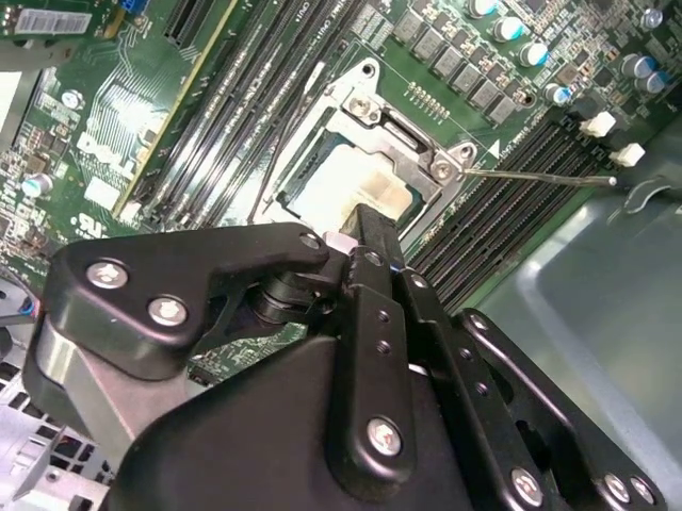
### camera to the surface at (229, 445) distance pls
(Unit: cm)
Roughly 5.8 cm.

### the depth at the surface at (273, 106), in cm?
About 17.9 cm from the camera.

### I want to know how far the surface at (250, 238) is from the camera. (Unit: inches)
The camera is 4.0 in from the surface at (250, 238).

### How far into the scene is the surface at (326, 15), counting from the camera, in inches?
The depth is 6.4 in.

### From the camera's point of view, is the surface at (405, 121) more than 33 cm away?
No.

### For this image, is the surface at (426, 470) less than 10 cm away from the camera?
Yes.

